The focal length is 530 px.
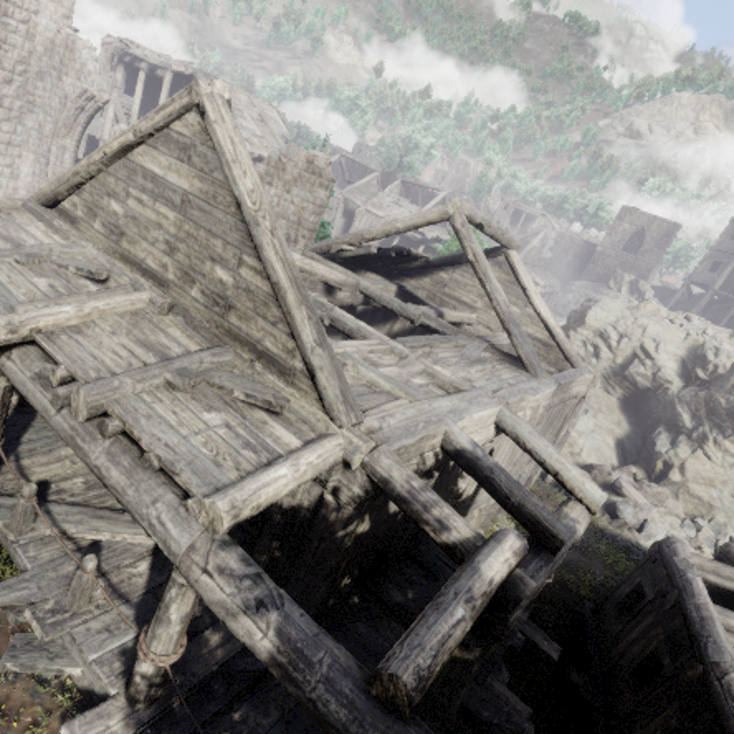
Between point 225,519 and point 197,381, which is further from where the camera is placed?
point 197,381

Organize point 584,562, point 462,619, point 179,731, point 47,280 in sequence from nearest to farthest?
point 462,619 → point 179,731 → point 47,280 → point 584,562

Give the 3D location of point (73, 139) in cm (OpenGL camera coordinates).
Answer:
(-1305, 999, -2291)

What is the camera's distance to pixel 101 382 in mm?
6075

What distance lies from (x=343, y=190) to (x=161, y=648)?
1867 inches

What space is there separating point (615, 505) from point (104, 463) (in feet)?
61.4

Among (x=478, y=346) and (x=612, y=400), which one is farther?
(x=612, y=400)

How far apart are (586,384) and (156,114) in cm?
1497

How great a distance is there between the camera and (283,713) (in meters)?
6.23

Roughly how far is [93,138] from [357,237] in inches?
1154

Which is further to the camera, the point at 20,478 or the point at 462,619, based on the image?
the point at 20,478

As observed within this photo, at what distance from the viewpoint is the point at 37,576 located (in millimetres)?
6307

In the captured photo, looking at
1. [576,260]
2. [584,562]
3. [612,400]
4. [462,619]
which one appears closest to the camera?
[462,619]

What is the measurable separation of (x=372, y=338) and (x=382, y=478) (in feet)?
18.1

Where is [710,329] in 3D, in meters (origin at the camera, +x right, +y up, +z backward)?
(16.23, 1.59, -27.98)

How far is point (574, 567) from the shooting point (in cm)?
1663

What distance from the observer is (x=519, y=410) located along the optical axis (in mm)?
12294

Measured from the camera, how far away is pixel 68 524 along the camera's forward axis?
7106mm

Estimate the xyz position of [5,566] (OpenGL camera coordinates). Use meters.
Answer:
(-6.43, -3.54, -8.43)

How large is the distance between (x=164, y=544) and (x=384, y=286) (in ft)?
45.8

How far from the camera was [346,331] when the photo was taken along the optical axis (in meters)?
12.0

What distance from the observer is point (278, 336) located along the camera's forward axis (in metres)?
7.30

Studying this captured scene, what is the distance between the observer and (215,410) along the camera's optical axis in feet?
21.6
